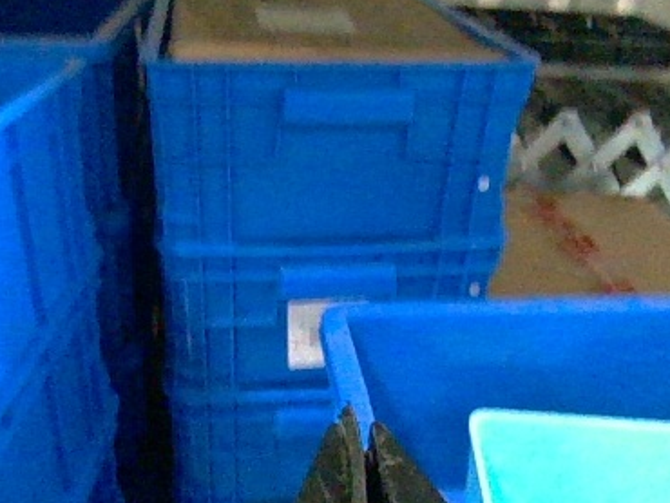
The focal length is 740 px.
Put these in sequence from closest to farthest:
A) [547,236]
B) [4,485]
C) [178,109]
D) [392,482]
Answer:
[392,482]
[4,485]
[178,109]
[547,236]

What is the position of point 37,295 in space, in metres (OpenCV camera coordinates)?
(-0.197, 0.029, 0.475)

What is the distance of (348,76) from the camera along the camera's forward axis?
1.903 ft

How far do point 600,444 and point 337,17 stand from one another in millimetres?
480

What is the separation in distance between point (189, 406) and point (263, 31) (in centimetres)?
35.2

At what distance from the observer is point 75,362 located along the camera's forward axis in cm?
55.8

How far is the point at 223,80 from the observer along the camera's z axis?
56.5cm

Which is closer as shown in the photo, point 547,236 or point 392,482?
point 392,482

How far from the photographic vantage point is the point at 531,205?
1.077 meters

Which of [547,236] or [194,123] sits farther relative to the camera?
[547,236]

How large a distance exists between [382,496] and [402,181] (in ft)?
1.837

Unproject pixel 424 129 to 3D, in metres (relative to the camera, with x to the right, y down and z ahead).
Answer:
(0.073, -0.100, 0.615)

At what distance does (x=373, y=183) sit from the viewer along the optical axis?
24.71 inches

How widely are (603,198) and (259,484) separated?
0.688 m

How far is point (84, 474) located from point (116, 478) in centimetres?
16.3

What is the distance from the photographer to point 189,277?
2.046 ft

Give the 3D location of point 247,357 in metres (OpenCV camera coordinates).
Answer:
(-0.081, 0.098, 0.673)

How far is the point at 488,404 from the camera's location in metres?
0.552

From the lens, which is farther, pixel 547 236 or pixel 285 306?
pixel 547 236

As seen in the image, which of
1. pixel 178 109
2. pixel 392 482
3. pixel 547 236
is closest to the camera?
pixel 392 482

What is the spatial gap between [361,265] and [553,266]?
1.218 feet

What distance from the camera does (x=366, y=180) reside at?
62.4cm

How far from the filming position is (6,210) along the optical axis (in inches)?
16.83
